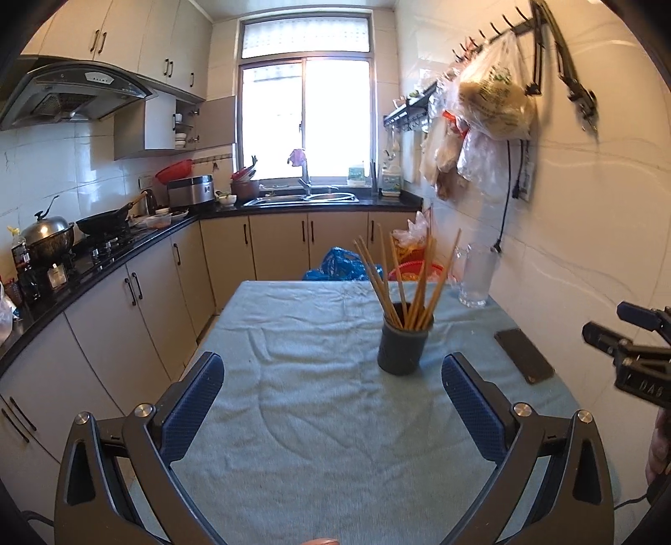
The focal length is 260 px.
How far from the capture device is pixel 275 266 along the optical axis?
1634 millimetres

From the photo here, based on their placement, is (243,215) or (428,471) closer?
(428,471)

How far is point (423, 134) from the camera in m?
1.249

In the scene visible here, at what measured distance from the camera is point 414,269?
43.48 inches

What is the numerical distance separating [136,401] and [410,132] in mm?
2148

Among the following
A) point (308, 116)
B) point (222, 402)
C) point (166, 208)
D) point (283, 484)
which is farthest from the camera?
point (308, 116)

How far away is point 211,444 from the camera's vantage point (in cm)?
26.4

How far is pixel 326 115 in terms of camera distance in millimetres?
1774

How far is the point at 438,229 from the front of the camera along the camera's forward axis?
4.171 feet

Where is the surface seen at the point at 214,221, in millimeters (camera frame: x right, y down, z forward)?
(-756, -373, 1495)

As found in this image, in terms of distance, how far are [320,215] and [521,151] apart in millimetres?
1161

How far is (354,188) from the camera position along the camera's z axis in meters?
1.953

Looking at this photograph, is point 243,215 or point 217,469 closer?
point 217,469

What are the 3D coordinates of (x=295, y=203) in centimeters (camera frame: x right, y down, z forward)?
(-23.2, -46.8, 153.7)

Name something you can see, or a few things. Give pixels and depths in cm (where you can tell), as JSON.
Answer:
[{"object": "dark phone", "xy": [524, 354], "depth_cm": 40.2}, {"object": "glass mug", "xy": [476, 276]}, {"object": "dark grey cup", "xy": [402, 350], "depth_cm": 37.4}, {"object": "cloth-covered table", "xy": [302, 419], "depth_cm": 32.2}]

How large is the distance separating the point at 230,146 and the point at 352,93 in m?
1.082

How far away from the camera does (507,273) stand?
0.708m

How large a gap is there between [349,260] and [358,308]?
0.532 m
